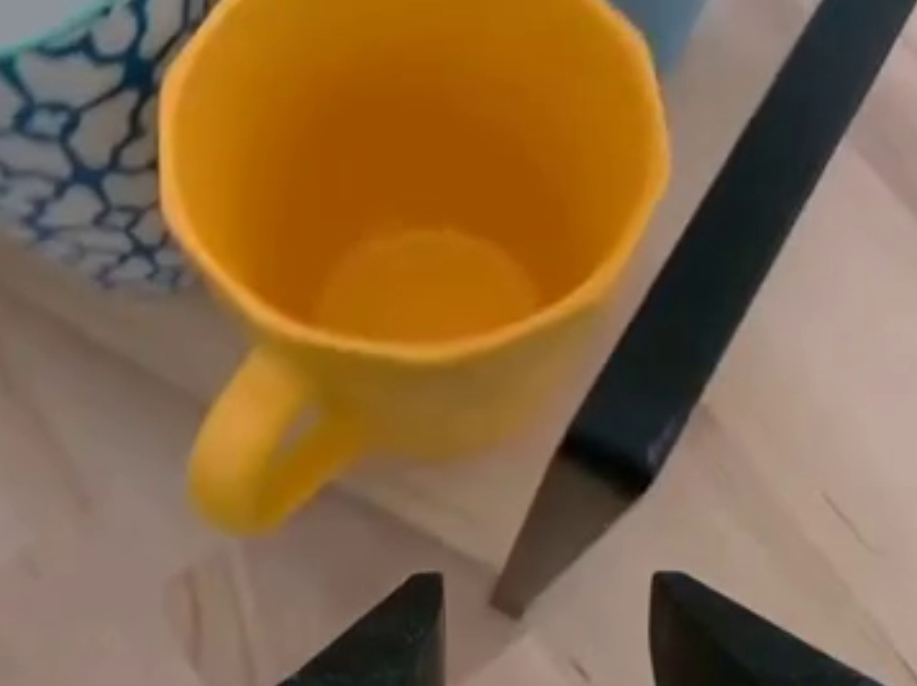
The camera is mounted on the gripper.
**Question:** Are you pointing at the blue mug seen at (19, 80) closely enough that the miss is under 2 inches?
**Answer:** nope

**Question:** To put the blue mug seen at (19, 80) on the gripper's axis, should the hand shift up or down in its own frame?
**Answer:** up

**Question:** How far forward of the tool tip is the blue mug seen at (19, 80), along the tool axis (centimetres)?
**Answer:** 7.2 centimetres

